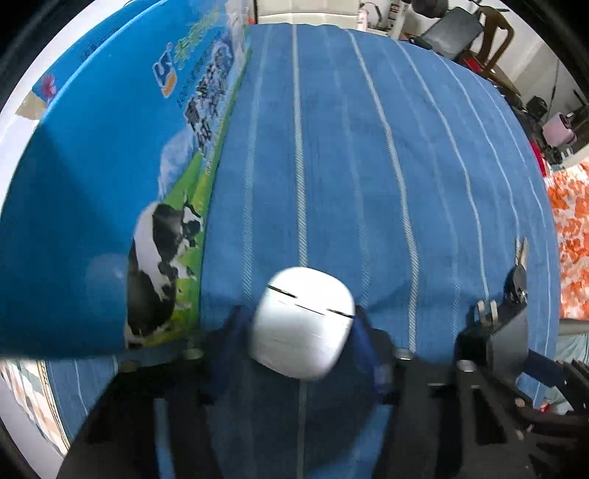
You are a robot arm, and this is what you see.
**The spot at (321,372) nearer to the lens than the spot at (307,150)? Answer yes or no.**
yes

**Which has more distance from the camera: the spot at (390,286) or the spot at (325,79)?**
spot at (325,79)

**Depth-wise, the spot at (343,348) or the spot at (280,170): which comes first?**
spot at (343,348)

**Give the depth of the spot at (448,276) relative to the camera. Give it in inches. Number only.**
4.9

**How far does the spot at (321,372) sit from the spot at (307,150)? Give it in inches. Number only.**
5.2

